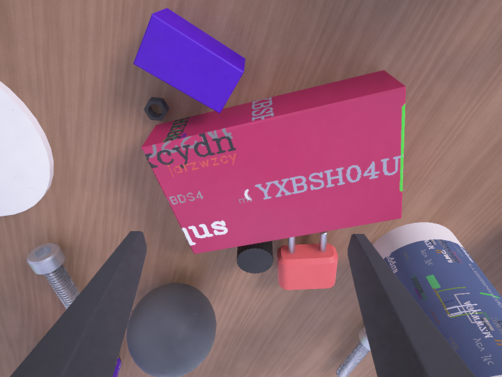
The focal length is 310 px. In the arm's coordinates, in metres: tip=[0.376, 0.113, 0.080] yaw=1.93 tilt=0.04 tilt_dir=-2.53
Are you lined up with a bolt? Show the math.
Bolt: pixel (54, 271)
Going straight down, the gripper lands at: (248, 199)
Error right in the picture ≈ -0.125 m
Error up in the picture ≈ -0.071 m
Picture right, in the arm's axes = (cos(yaw), sin(yaw)) = (cos(1.93), sin(1.93)) = (-0.352, 0.936)
Picture up, in the arm's axes = (-sin(yaw), cos(yaw)) = (-0.936, -0.352)
Move = error right × picture right + error up × picture up = -0.125 × (-0.352, 0.936) + (-0.071) × (-0.936, -0.352) = (0.110, -0.092) m
Goal = tip + move = (0.376, 0.113) + (0.110, -0.092) = (0.486, 0.021) m
Distance to move = √(0.110² + (-0.092)²) = 0.143 m
Lined up (within 0.02 m)? 0.143 ≥ 0.02, so no
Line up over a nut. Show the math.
Nut: pixel (152, 112)
Going straight down, the gripper lands at: (248, 199)
Error right in the picture ≈ -0.048 m
Error up in the picture ≈ 0.033 m
Picture right, in the arm's axes = (cos(yaw), sin(yaw)) = (cos(1.93), sin(1.93)) = (-0.352, 0.936)
Picture up, in the arm's axes = (-sin(yaw), cos(yaw)) = (-0.936, -0.352)
Move = error right × picture right + error up × picture up = -0.048 × (-0.352, 0.936) + 0.033 × (-0.936, -0.352) = (-0.014, -0.057) m
Goal = tip + move = (0.376, 0.113) + (-0.014, -0.057) = (0.362, 0.056) m
Distance to move = √((-0.014)² + (-0.057)²) = 0.059 m
Lined up already (within 0.02 m)? 0.059 ≥ 0.02, so no
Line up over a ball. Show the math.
Ball: pixel (171, 330)
Going straight down, the gripper lands at: (248, 199)
Error right in the picture ≈ -0.044 m
Error up in the picture ≈ -0.083 m
Picture right, in the arm's axes = (cos(yaw), sin(yaw)) = (cos(1.93), sin(1.93)) = (-0.352, 0.936)
Picture up, in the arm's axes = (-sin(yaw), cos(yaw)) = (-0.936, -0.352)
Move = error right × picture right + error up × picture up = -0.044 × (-0.352, 0.936) + (-0.083) × (-0.936, -0.352) = (0.093, -0.012) m
Goal = tip + move = (0.376, 0.113) + (0.093, -0.012) = (0.469, 0.101) m
Distance to move = √(0.093² + (-0.012)²) = 0.094 m
Lined up already (within 0.02 m)? 0.094 ≥ 0.02, so no
